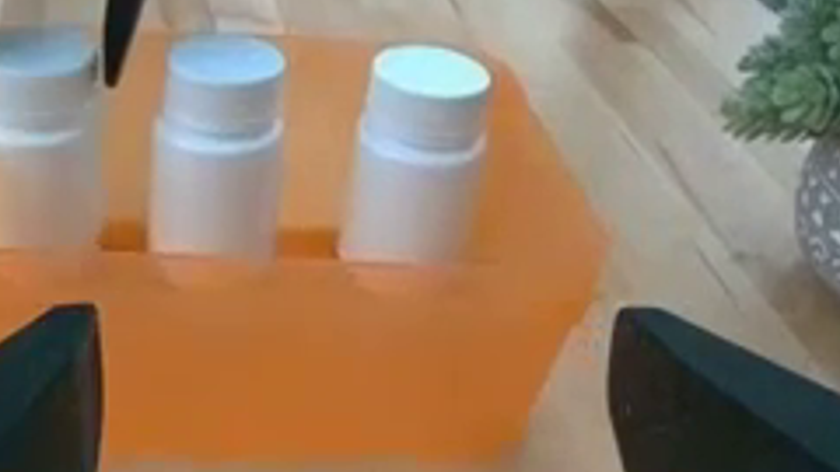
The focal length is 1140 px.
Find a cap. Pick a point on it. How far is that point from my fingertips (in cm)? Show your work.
Where the fingertips would meet: at (364, 357), depth ≈ 11.0 cm
Cap: at (432, 82), depth ≈ 31.4 cm
Forward = object depth − fingertip depth = 31.4 − 11.0 = 20.4 cm
Right of the fingertips ≈ 3.8 cm
Down from the fingertips ≈ -4.0 cm
Total distance = √(forward² + right² + down²) = √(20.4² + 3.8² + (-4.0)²) = 21.1 cm
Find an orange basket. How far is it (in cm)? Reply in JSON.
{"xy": [306, 358], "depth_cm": 28.1}
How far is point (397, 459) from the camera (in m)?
0.295
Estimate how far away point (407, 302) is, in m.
0.276
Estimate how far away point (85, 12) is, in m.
0.551
